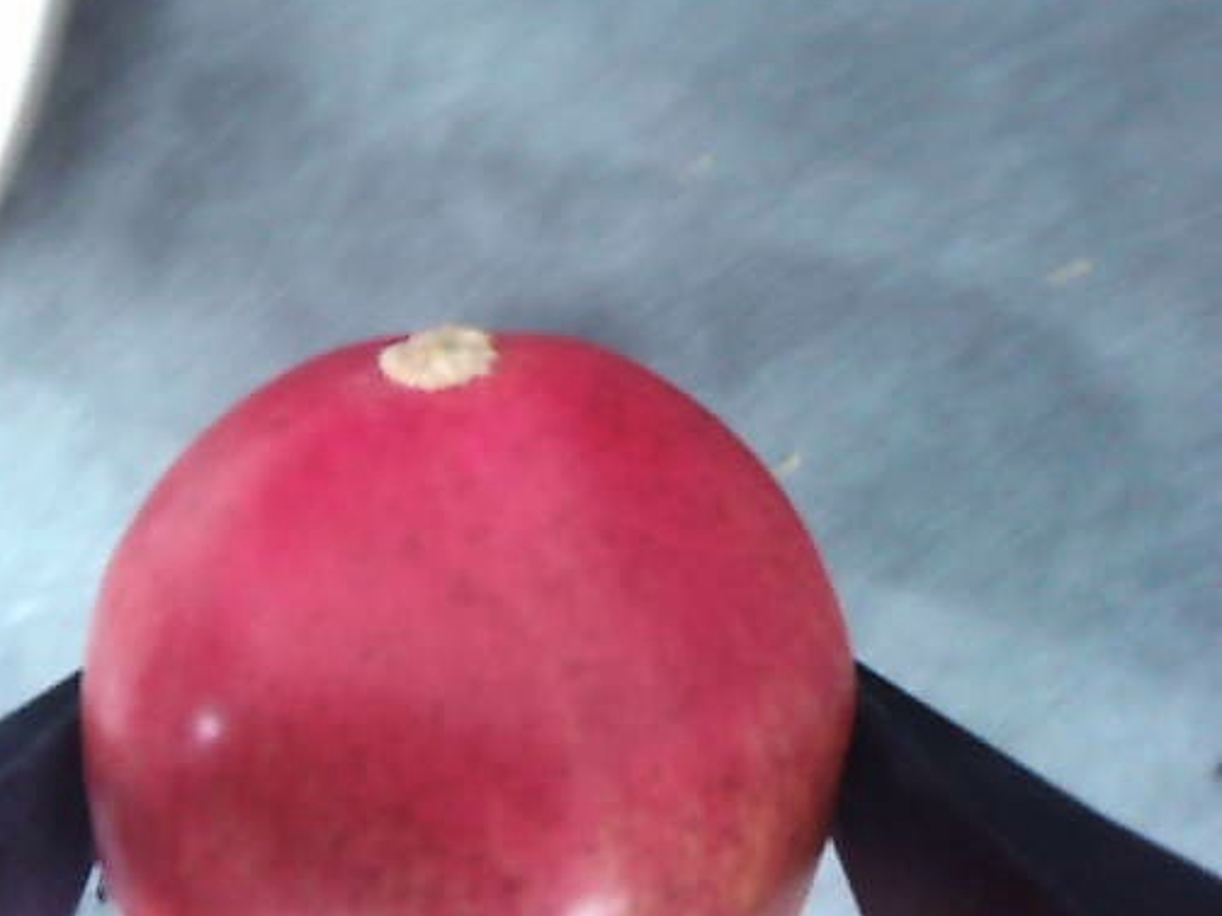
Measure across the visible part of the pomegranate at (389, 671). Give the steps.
True size ≈ 6.8 cm
Endpoints: (86, 671), (851, 671)
Size in pixels = 851 − 86 = 765 px
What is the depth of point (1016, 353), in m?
0.133
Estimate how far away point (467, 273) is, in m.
0.144
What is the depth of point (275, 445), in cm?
9.6
